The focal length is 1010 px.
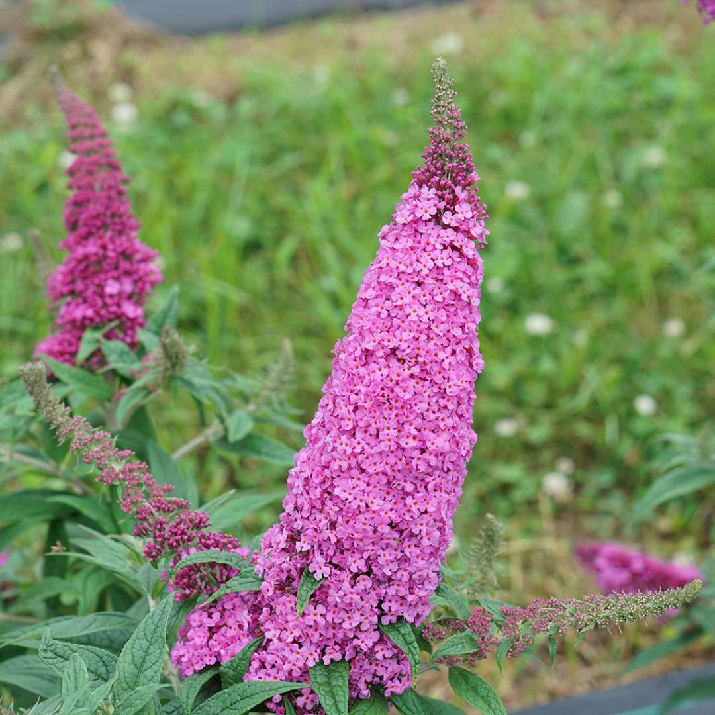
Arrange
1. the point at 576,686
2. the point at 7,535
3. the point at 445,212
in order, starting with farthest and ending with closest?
the point at 576,686
the point at 7,535
the point at 445,212

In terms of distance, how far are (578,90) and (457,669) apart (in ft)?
13.3

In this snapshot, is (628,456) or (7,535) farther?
(628,456)

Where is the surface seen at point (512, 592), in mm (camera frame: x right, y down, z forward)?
(521, 794, 3398)

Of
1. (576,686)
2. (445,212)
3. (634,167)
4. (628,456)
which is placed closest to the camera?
(445,212)

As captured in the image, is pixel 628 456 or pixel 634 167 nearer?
pixel 628 456

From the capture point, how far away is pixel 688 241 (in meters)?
4.31

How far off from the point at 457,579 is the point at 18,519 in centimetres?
91

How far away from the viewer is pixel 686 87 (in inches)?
191

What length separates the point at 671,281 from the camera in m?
4.23

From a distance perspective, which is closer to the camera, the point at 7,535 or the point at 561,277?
the point at 7,535

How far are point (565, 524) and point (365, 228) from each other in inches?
60.9

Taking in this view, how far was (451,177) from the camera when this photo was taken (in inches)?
53.8

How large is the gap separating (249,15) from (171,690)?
563cm

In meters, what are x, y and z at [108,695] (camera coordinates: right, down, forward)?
(-0.33, 0.44, 1.32)

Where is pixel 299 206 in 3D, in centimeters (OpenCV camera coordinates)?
(-26, -67, 448)

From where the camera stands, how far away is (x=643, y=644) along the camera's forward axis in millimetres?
3236

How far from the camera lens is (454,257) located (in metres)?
1.34

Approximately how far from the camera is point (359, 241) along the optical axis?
431 centimetres

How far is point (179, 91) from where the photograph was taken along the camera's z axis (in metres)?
5.12

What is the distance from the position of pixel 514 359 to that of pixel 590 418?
0.37 metres

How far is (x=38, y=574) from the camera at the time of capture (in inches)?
103

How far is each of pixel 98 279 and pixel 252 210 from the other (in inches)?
97.6
